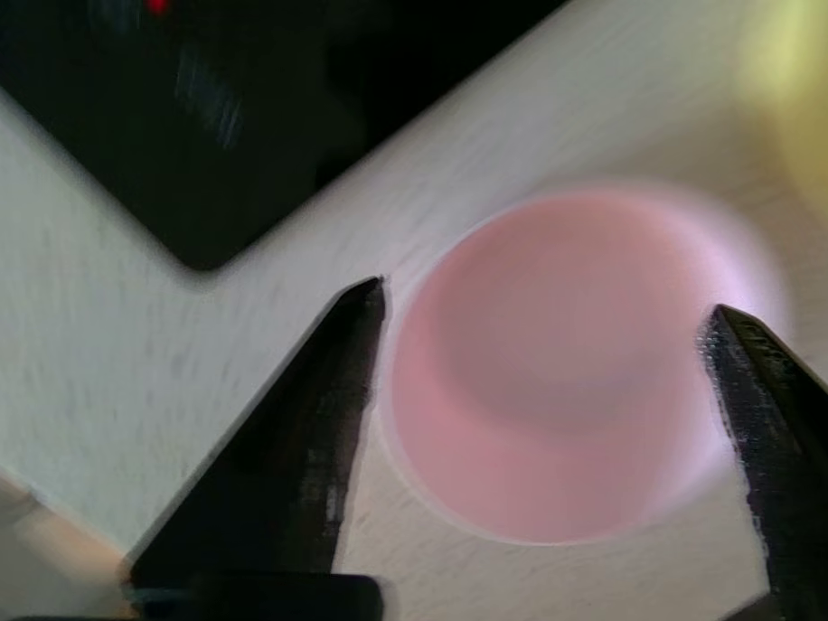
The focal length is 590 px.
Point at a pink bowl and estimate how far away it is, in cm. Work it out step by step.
Position in the image: (556, 439)
Endpoints: (505, 539), (643, 184)
Apparent size = √((643 − 505)² + (539 − 184)²) = 381 px
Real size ≈ 13.6 cm
Depth = focal length × real size ÷ apparent size = 590 × 13.6 ÷ 381 = 21.1 cm
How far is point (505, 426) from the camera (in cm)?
22.8
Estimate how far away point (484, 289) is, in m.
0.21
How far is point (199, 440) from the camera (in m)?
0.22
